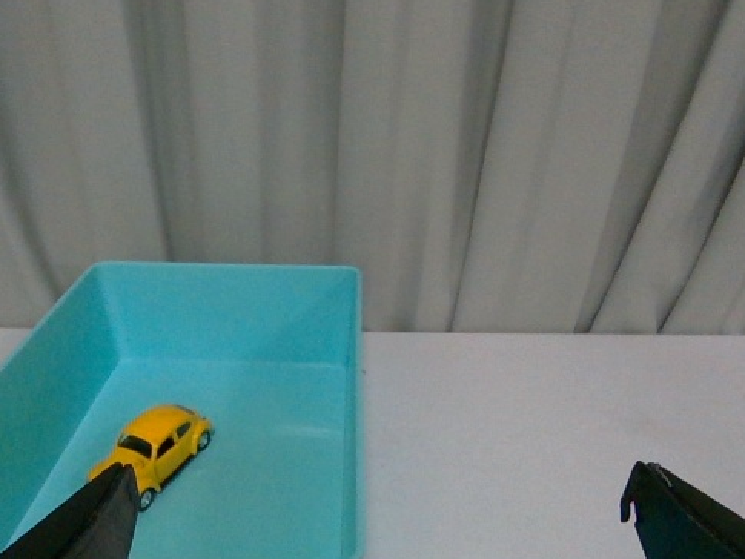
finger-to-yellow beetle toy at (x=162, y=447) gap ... 13.3 inches
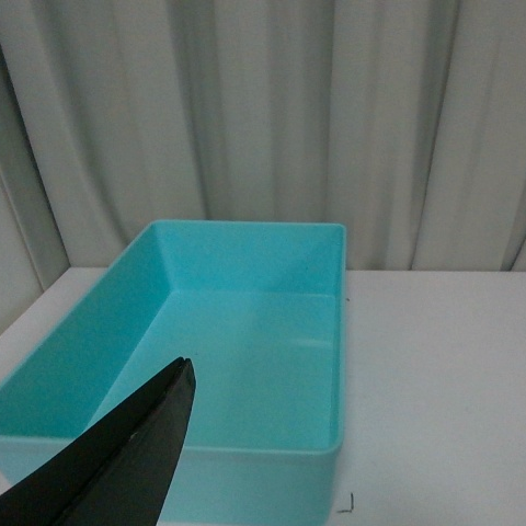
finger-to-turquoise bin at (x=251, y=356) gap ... 15.1 inches
